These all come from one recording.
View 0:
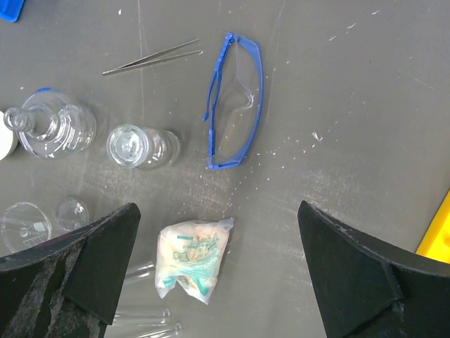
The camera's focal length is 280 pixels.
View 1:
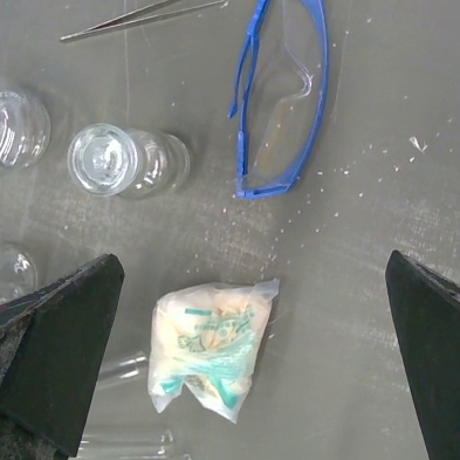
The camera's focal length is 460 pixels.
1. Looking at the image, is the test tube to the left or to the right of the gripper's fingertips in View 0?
left
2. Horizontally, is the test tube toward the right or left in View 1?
left
